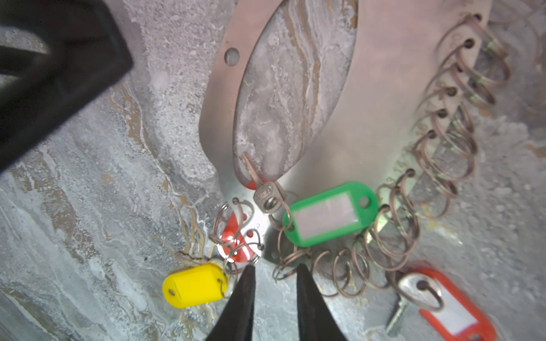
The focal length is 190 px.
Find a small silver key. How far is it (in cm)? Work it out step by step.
Position in the image: (268, 193)
Edges: (240, 156), (276, 210)
Size in pixels = √((276 − 240)² + (210 − 156)²) = 65 px
Actual size ≈ 3.6 cm
Distance from the camera = focal length × actual size ÷ size in pixels = 190 × 3.6 ÷ 65 = 10.5 cm
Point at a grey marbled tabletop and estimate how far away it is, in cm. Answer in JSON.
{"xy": [88, 206], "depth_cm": 13.8}
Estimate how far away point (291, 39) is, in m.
0.101
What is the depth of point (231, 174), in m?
0.113
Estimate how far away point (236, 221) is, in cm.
11.4
